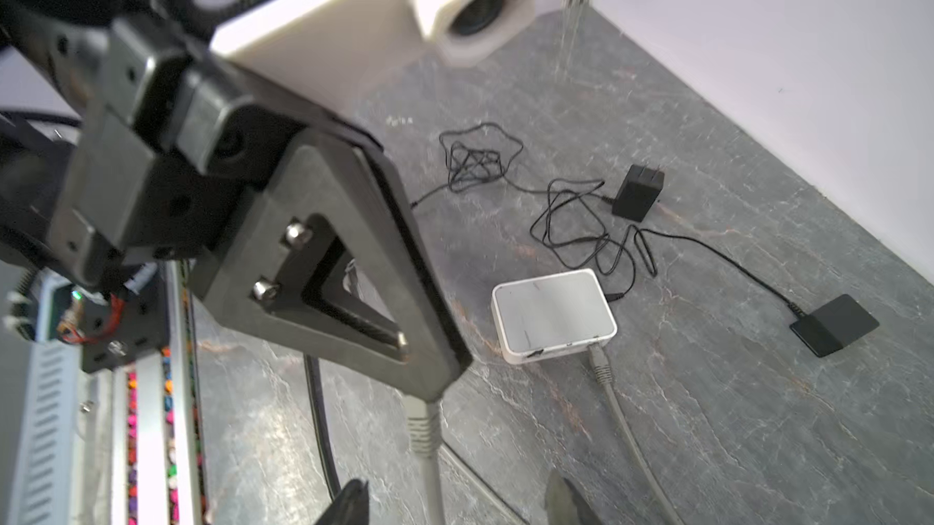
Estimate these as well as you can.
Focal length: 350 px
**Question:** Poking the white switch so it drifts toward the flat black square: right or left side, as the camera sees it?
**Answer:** left

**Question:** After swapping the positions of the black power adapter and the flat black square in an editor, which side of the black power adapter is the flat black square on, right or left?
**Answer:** left

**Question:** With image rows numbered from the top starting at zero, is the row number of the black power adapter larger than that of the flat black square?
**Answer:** no

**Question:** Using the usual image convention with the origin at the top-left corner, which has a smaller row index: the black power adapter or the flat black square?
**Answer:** the black power adapter

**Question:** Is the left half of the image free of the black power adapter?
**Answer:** yes

